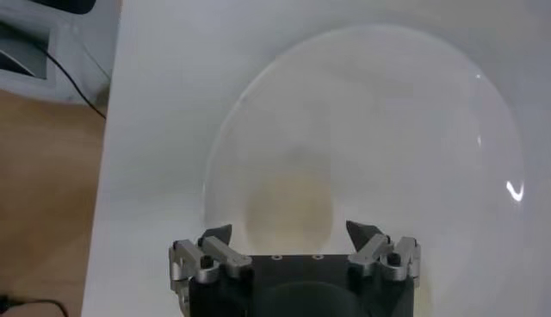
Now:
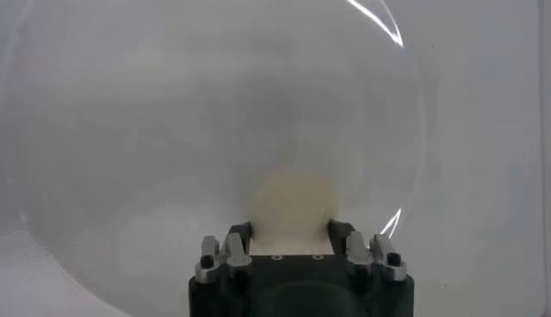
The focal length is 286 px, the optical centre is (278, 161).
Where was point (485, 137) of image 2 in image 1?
out of view
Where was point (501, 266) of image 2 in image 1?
out of view
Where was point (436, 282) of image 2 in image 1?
out of view
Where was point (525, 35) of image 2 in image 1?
out of view
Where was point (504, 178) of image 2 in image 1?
out of view
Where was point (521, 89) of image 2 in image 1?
out of view
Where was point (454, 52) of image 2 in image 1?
out of view
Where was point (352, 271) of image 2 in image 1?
on the gripper
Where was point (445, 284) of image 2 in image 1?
out of view
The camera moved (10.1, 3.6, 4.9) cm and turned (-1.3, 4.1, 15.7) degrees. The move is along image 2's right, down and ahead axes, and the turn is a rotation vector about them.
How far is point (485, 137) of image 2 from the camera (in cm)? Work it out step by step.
Match in image 1: out of view, so can't triangulate
Depth ≈ 31.5 cm
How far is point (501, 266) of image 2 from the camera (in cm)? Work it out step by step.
Match in image 1: out of view, so can't triangulate
Depth ≈ 33.1 cm
